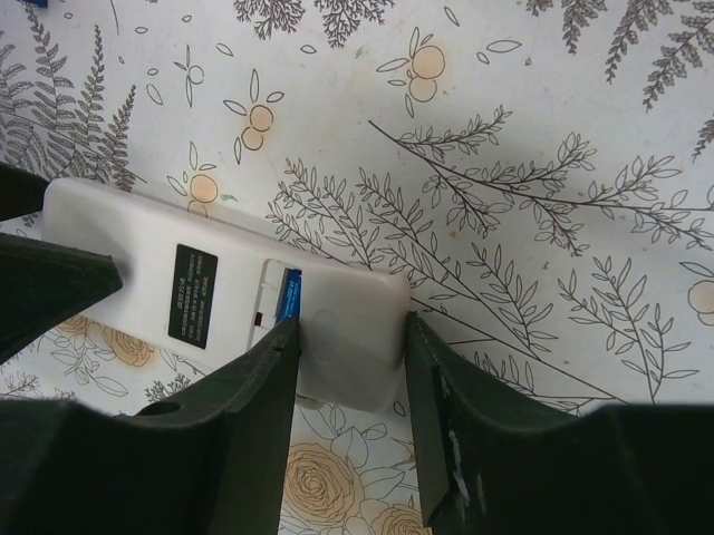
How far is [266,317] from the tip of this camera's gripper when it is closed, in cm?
3.0

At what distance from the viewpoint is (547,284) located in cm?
13.5

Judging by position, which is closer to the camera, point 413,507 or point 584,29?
point 584,29

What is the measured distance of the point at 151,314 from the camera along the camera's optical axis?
16.5cm

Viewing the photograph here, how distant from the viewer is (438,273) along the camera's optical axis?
0.476ft

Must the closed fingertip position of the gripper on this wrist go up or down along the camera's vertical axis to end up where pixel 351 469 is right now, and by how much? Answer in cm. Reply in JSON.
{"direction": "down", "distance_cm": 5.9}

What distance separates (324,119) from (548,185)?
0.07 m

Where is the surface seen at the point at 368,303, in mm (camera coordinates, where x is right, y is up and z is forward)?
(4, -10, 142)

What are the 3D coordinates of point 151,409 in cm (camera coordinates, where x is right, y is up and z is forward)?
(-3.5, -2.4, 7.5)

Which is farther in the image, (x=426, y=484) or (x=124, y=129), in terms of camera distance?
(x=124, y=129)

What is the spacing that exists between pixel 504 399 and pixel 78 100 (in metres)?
0.20

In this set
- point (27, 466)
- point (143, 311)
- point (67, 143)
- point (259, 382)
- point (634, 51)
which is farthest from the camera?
point (67, 143)

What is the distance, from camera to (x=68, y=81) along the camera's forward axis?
0.18 meters

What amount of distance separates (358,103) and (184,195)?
0.08m

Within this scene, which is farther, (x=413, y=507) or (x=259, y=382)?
(x=413, y=507)

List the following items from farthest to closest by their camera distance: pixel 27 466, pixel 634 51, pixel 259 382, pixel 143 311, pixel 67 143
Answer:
pixel 67 143
pixel 143 311
pixel 634 51
pixel 259 382
pixel 27 466

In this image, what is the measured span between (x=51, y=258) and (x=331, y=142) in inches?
3.76

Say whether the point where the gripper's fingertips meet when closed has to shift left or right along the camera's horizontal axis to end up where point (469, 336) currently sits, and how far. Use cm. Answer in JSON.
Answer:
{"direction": "right", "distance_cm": 3.9}

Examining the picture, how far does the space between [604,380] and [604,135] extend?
74mm

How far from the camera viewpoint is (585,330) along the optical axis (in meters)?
0.13

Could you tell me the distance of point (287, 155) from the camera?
0.15 metres

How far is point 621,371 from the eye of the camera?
132mm

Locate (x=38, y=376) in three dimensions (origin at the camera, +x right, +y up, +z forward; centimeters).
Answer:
(-16.6, -5.4, 22.6)

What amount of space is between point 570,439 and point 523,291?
0.338 feet

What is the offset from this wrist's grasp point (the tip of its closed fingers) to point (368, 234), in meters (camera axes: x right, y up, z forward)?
(0.005, 0.032, 0.001)

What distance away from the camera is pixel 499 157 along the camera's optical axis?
132 mm

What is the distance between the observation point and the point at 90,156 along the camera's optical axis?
0.605 ft
